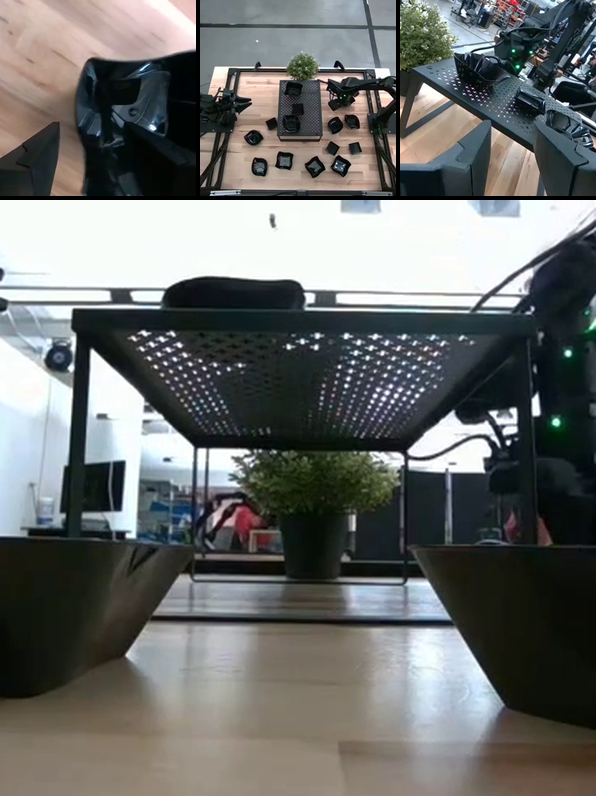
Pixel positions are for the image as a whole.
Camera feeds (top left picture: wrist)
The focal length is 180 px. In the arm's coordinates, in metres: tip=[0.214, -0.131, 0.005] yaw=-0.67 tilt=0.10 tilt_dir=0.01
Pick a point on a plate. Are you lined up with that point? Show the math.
Plate: at (161, 103)
Going straight down, the gripper lands at: (91, 119)
Offset right in the image ~ 0.048 m
Offset up in the image ~ 0.011 m
Image right, in the arm's axes = (cos(yaw), sin(yaw)) = (cos(-0.67), sin(-0.67)) = (0.784, -0.621)
Image up, in the arm's axes = (-sin(yaw), cos(yaw)) = (0.621, 0.784)
Move = offset right * image right + offset up * image up = 0.048 * (0.784, -0.621) + 0.011 * (0.621, 0.784) = (0.044, -0.021) m
Goal = tip + move = (0.214, -0.131) + (0.044, -0.021) = (0.258, -0.152) m
Length of the move = sqrt(0.044**2 + (-0.021)**2) = 0.049 m
Lined up (within 0.02 m)? 0.049 >= 0.02, so no
